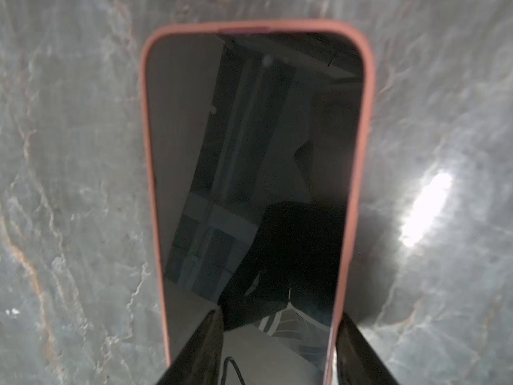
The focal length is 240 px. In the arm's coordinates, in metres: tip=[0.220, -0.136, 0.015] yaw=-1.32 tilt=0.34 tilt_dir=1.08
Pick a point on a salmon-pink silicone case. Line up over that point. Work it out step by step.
Salmon-pink silicone case: at (287, 25)
Going straight down, the gripper lands at: (279, 311)
Error right in the picture ≈ 0.003 m
Error up in the picture ≈ 0.099 m
Picture right, in the arm's axes = (cos(yaw), sin(yaw)) = (cos(-1.32), sin(-1.32)) = (0.248, -0.969)
Picture up, in the arm's axes = (-sin(yaw), cos(yaw)) = (0.969, 0.248)
Move = error right × picture right + error up × picture up = 0.003 × (0.248, -0.969) + 0.099 × (0.969, 0.248) = (0.097, 0.022) m
Goal = tip + move = (0.220, -0.136) + (0.097, 0.022) = (0.317, -0.114) m
Length of the move = √(0.097² + 0.022²) = 0.099 m
Lined up already (within 0.02 m)? 0.099 ≥ 0.02, so no
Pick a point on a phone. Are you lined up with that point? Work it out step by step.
Phone: at (258, 92)
Going straight down, the gripper lands at: (279, 311)
Error right in the picture ≈ -0.006 m
Error up in the picture ≈ 0.081 m
Picture right, in the arm's axes = (cos(yaw), sin(yaw)) = (cos(-1.32), sin(-1.32)) = (0.248, -0.969)
Picture up, in the arm's axes = (-sin(yaw), cos(yaw)) = (0.969, 0.248)
Move = error right × picture right + error up × picture up = -0.006 × (0.248, -0.969) + 0.081 × (0.969, 0.248) = (0.077, 0.026) m
Goal = tip + move = (0.220, -0.136) + (0.077, 0.026) = (0.297, -0.110) m
Length of the move = √(0.077² + 0.026²) = 0.081 m
Lined up (within 0.02 m)? 0.081 ≥ 0.02, so no
